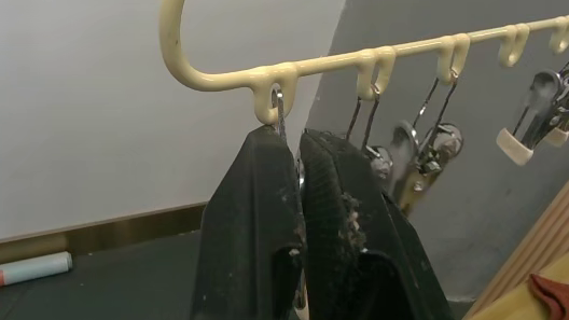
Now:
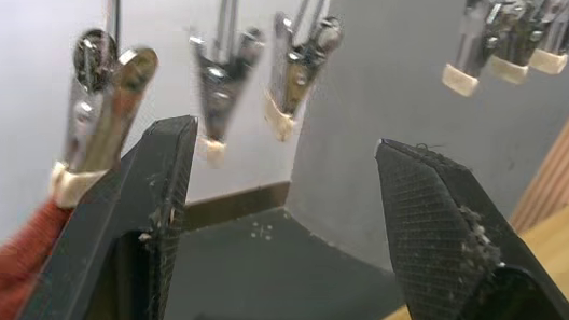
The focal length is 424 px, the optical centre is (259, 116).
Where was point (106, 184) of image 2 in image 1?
on the gripper
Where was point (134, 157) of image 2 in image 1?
on the gripper
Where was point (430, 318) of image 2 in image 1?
on the gripper
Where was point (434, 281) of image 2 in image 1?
on the gripper
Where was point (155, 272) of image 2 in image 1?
on the gripper
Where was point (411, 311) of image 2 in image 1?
on the gripper
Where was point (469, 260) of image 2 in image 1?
on the gripper
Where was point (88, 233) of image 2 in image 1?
on the gripper
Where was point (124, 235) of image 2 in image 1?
on the gripper
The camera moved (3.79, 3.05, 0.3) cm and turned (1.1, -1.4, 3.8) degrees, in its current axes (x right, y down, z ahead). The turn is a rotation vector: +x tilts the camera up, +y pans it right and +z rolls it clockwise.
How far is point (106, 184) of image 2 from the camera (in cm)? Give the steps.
Same point in image 1: it moves with the camera, so can't triangulate
Depth by eye ≈ 7.2 cm
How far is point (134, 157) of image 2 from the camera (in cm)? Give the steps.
Same point in image 1: it moves with the camera, so can't triangulate
Depth by eye ≈ 7.7 cm
